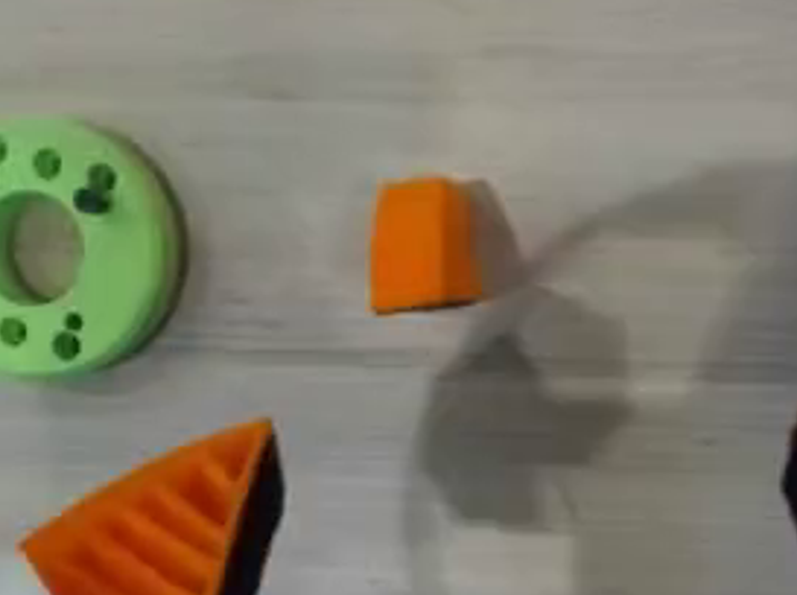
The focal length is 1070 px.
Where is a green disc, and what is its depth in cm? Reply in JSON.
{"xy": [21, 161], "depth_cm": 35.3}
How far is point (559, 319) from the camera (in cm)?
36.6
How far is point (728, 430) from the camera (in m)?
0.365
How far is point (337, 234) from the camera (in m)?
0.369
